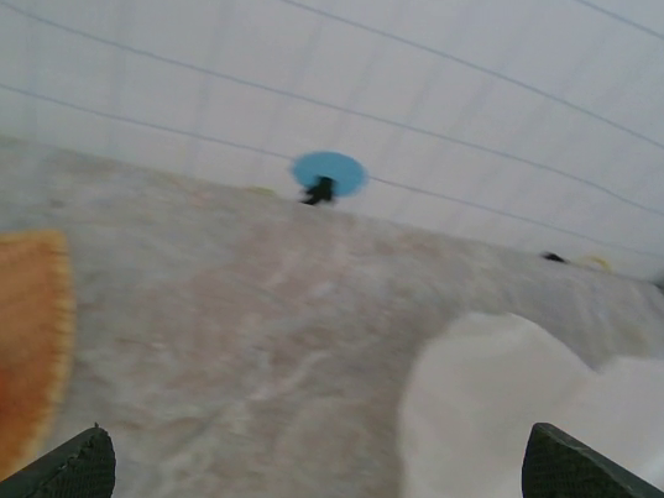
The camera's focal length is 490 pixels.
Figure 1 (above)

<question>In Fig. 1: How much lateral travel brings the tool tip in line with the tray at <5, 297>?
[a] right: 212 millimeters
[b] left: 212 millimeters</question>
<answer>b</answer>
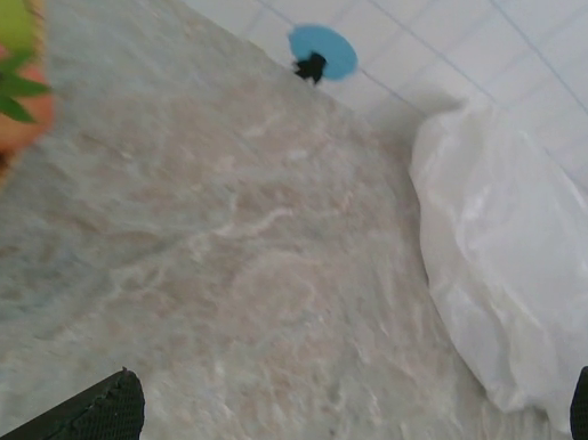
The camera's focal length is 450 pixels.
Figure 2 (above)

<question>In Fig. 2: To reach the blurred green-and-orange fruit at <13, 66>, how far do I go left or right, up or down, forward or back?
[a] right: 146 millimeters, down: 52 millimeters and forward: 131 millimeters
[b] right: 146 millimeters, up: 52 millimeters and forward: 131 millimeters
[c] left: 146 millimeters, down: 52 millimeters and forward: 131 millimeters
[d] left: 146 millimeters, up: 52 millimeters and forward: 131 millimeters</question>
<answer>d</answer>
